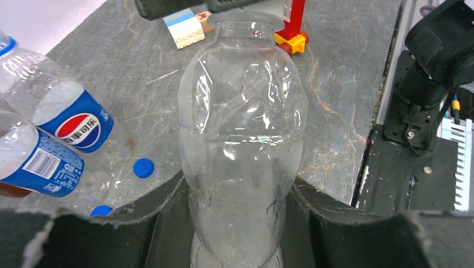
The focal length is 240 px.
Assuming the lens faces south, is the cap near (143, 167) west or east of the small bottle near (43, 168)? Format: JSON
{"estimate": "west"}
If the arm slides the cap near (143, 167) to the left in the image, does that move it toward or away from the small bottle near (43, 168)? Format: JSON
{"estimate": "toward"}
